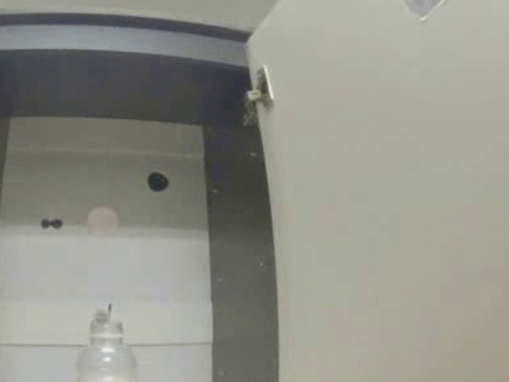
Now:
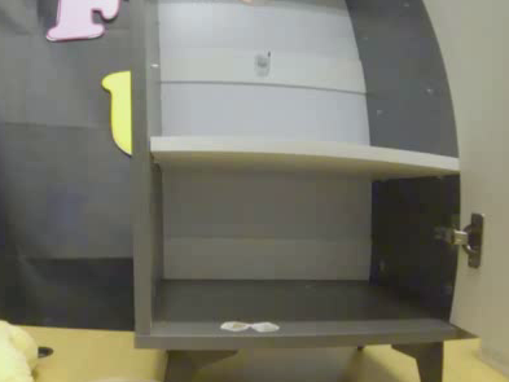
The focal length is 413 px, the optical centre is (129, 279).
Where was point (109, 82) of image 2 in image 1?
out of view
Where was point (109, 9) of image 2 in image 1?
out of view
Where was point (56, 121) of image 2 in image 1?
out of view
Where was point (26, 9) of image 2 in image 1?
out of view
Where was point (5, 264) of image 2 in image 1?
out of view
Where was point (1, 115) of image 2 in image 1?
out of view
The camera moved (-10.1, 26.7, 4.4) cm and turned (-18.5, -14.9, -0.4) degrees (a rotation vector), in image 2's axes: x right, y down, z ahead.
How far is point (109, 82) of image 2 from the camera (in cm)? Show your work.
Match in image 1: out of view, so can't triangulate
Estimated depth ≈ 99.2 cm
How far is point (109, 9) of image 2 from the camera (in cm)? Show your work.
Match in image 1: out of view, so can't triangulate
Estimated depth ≈ 103.0 cm
